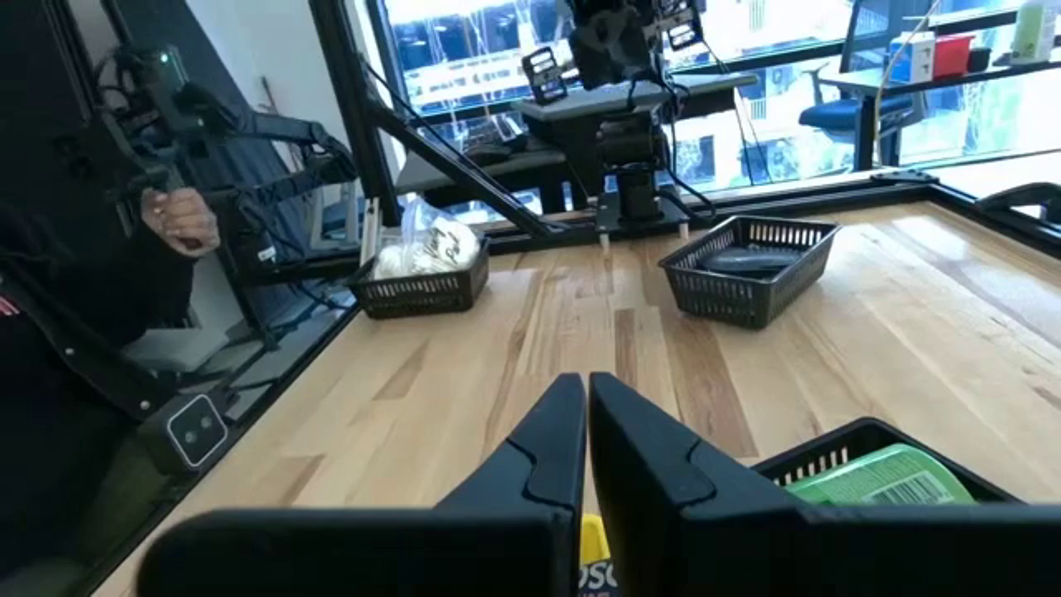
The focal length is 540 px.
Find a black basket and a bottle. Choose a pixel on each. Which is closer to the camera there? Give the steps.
Black basket: at (741, 300), depth: about 45.9 cm
Bottle: at (1033, 43), depth: about 186.9 cm
Depths: 45.9 < 186.9
Closer to the camera: black basket
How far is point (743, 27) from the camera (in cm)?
325.7
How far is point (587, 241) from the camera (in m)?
0.755
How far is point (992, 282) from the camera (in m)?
0.471
